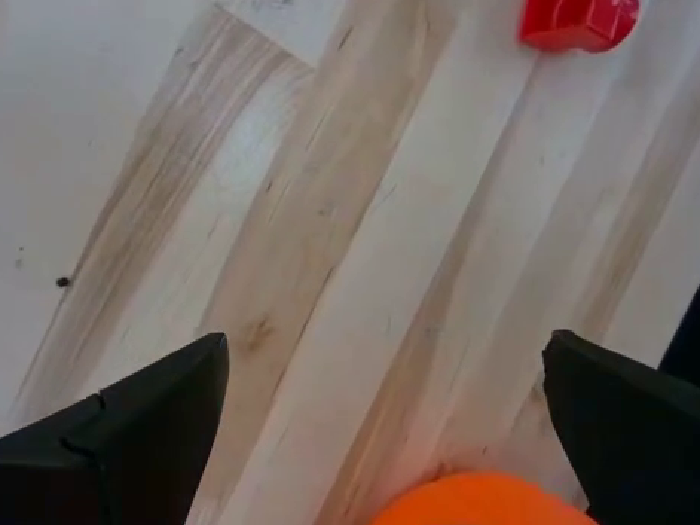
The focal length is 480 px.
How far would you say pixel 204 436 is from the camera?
0.09 meters

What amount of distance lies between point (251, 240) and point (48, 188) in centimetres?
6.6

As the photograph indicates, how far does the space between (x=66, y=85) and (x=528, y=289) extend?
0.687 feet

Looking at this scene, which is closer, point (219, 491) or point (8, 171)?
point (8, 171)

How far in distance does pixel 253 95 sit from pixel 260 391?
11.2 centimetres

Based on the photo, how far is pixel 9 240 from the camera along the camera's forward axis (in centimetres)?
14.5

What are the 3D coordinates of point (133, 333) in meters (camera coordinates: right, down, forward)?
(-0.076, 0.025, 0.166)

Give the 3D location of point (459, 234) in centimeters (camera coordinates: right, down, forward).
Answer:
(4.8, -1.2, 21.4)

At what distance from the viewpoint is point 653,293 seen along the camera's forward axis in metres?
0.28

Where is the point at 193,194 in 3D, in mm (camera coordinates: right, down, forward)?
(-54, -23, 164)

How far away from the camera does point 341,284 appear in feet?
0.64

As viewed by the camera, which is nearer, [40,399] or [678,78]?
[40,399]

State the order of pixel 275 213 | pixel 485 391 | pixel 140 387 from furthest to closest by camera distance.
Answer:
pixel 485 391, pixel 275 213, pixel 140 387

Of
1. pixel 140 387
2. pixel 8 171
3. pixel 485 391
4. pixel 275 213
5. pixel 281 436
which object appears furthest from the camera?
pixel 485 391

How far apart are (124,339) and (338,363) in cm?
8.4

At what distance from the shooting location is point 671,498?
69mm

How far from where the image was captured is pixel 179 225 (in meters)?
0.16

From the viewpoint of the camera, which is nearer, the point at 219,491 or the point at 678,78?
the point at 219,491

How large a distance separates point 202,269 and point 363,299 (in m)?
0.07

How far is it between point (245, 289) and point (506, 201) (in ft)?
0.41

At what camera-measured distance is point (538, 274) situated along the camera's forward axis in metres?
0.24

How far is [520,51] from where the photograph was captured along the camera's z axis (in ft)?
0.68

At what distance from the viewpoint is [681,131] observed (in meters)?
0.26
